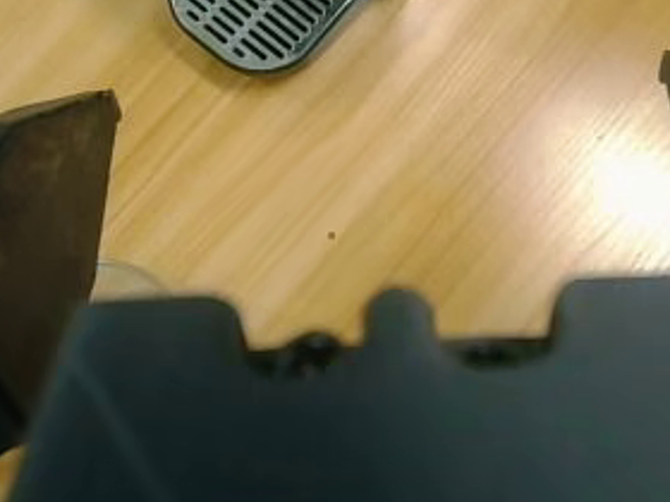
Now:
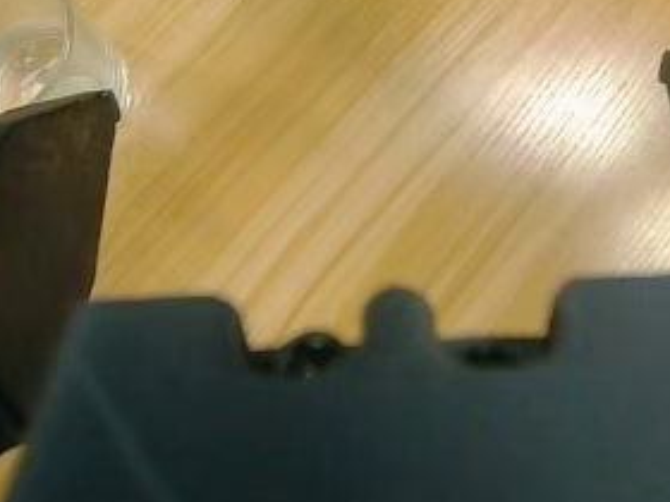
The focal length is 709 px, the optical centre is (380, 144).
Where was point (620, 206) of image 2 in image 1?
out of view
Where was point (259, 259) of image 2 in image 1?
out of view
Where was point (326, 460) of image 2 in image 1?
on the gripper
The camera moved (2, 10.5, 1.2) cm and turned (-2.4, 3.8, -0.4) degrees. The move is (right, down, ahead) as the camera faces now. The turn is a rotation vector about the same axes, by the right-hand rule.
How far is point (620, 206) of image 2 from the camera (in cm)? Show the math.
Same point in image 1: out of view, so can't triangulate
Depth ≈ 33.2 cm
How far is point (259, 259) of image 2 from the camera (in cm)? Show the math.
Same point in image 1: out of view, so can't triangulate
Depth ≈ 31.9 cm
